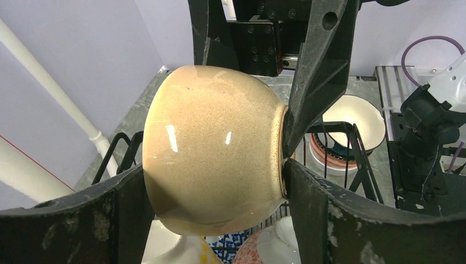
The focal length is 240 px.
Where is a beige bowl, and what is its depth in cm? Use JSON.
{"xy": [212, 159], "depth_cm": 11.5}
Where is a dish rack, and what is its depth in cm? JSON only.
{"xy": [225, 247], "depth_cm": 38.1}
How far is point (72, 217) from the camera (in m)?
0.065
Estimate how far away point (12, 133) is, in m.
0.460
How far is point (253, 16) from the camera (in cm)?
18.8
